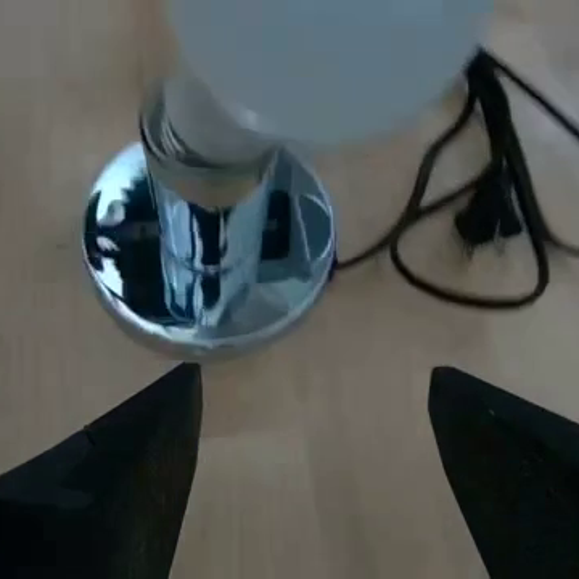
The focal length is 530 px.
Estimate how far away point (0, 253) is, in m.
0.213
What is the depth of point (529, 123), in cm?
27.3
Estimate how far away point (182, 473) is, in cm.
9.1
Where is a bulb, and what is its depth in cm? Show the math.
Pixel: (320, 71)
Endpoints: (192, 72), (459, 72)
Size in the image = 459 - 192 = 267 px
True size: about 4.7 cm
Depth = focal length * true size / size in the image = 530 * 4.7 / 267 = 9.3 cm
